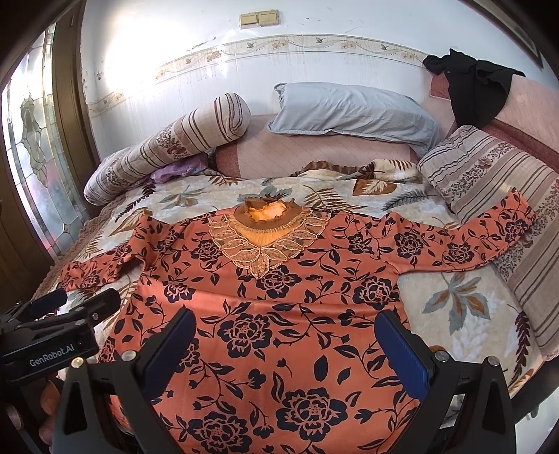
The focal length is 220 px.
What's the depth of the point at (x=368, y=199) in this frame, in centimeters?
It's about 55.8 centimeters away.
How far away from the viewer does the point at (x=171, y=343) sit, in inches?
3.3 inches from the camera.
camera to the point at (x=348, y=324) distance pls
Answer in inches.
10.8 inches or so.
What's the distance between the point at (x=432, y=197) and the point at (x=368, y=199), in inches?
Straight line: 9.0 inches.
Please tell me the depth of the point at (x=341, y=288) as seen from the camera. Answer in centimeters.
Depth: 33.3 centimeters.
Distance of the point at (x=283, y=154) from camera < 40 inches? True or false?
True
